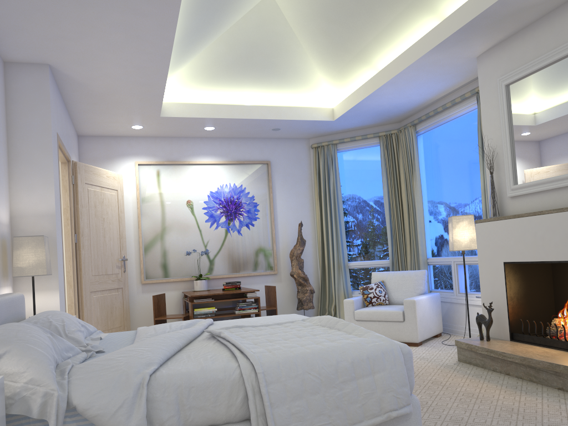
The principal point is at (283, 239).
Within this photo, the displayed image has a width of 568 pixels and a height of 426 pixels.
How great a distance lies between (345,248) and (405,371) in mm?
4279

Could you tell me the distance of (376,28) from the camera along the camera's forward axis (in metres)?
4.36

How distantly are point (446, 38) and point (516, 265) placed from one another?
183 centimetres

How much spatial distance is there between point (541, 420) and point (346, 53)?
3726 millimetres

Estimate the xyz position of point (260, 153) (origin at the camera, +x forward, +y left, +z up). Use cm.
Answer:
(636, 31, 111)

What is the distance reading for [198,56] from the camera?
498cm

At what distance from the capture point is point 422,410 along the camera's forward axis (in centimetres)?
280

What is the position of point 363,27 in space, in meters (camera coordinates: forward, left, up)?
(4.43, -0.71, 1.91)

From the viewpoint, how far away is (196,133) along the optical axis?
19.6 ft

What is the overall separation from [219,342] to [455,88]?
3808 millimetres

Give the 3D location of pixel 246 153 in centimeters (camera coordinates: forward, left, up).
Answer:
(631, 48, 110)

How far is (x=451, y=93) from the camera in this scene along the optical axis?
5.05 metres

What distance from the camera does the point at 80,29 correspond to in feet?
10.6

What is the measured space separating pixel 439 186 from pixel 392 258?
1.08 m

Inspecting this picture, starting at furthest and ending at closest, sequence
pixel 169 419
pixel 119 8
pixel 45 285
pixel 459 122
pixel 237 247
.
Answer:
pixel 237 247 > pixel 459 122 > pixel 45 285 > pixel 119 8 > pixel 169 419

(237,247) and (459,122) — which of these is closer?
(459,122)

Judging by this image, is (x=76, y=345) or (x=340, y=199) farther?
(x=340, y=199)

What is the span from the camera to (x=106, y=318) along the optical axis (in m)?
5.18

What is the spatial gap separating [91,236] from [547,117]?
4.22 metres

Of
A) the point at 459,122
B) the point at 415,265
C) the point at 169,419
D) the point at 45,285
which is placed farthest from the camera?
the point at 415,265

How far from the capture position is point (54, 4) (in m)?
2.90

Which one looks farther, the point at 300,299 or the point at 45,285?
the point at 300,299

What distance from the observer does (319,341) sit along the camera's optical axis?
2.17 meters
